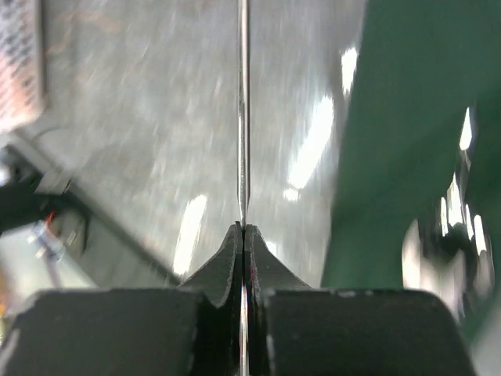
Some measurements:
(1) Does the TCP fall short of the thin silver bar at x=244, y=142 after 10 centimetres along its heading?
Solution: nope
